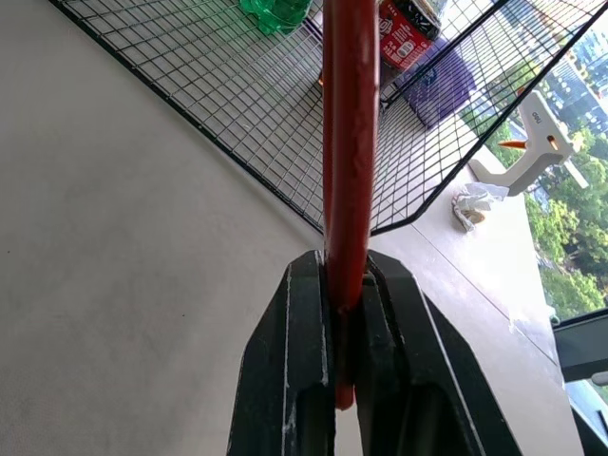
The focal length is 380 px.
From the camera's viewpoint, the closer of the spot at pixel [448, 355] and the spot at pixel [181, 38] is the spot at pixel [448, 355].
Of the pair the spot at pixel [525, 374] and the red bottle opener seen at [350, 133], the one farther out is the spot at pixel [525, 374].
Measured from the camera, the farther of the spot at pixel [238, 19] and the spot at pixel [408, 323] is the spot at pixel [238, 19].
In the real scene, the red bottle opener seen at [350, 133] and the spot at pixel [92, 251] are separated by 5.0 in, point to point.
